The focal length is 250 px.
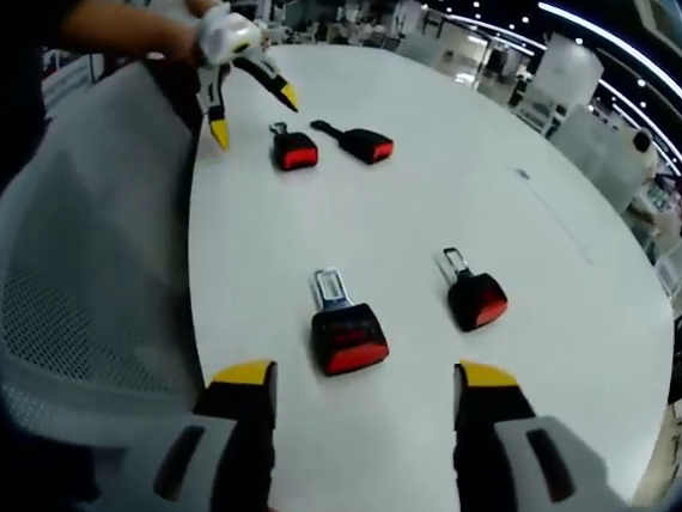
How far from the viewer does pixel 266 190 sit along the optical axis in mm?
285

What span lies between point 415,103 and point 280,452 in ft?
2.392

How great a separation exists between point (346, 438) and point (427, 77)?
1.233 metres

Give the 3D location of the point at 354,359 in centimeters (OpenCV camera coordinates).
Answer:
(0.9, 7.2, 16.6)

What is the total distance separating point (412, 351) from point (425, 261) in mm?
96

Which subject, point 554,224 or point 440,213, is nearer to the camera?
point 440,213

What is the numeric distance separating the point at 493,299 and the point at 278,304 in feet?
0.618

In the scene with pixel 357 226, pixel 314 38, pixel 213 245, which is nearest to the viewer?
pixel 213 245

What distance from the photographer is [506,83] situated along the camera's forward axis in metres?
3.065

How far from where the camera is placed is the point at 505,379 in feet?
0.246

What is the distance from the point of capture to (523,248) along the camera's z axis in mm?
282

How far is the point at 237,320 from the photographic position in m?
0.191

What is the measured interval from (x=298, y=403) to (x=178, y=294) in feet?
0.519

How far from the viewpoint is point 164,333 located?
17.2 cm

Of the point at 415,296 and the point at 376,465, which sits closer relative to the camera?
the point at 376,465

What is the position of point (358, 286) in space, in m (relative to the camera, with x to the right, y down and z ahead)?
(0.015, 0.027, 0.223)

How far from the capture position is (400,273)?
0.236 meters

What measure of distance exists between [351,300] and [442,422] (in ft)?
0.425

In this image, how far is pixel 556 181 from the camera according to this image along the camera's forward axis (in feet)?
1.498

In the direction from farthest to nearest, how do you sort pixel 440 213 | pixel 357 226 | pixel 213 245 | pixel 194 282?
pixel 440 213, pixel 357 226, pixel 213 245, pixel 194 282

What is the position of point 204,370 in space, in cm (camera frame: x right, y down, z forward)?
(-10.8, 8.9, 16.2)

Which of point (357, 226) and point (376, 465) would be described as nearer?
point (376, 465)

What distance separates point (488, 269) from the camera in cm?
25.1
